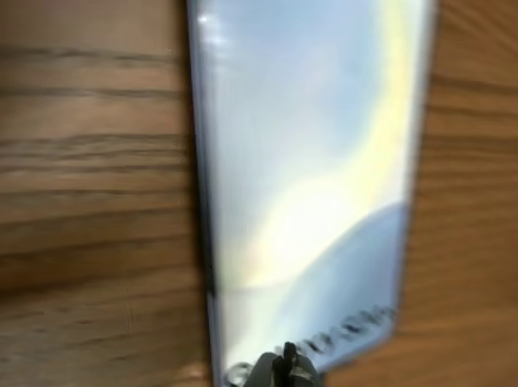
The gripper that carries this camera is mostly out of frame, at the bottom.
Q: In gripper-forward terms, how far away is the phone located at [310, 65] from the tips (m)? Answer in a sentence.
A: In the pointing direction, the distance still to close between the jaws and the phone is 0.039 m.
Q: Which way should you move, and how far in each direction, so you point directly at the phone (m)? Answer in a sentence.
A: To point right at the phone, I need to shift 0.006 m to the right and 0.064 m up.
